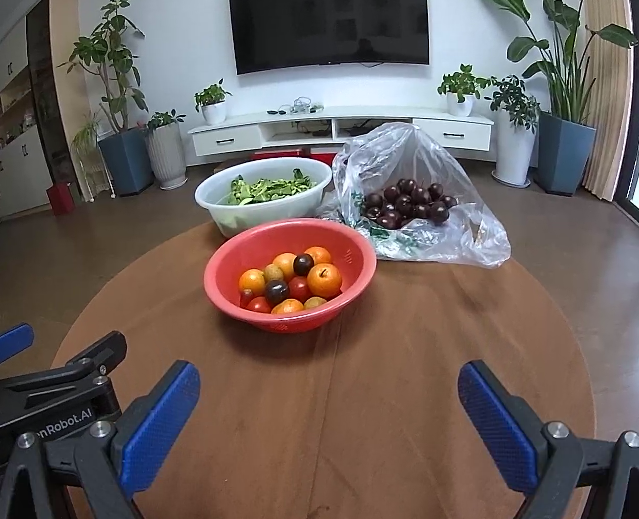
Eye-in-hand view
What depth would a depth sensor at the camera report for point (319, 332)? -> The photo places point (319, 332) at a depth of 334 mm.
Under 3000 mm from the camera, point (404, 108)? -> Yep
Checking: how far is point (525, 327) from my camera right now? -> From the viewpoint of this photo, point (525, 327) is 304 mm away.
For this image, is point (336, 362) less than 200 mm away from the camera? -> Nope
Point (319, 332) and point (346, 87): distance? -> The distance of point (319, 332) from point (346, 87) is about 2109 mm.
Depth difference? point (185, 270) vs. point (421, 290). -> The difference in camera distance, point (185, 270) minus point (421, 290), is 77 mm.
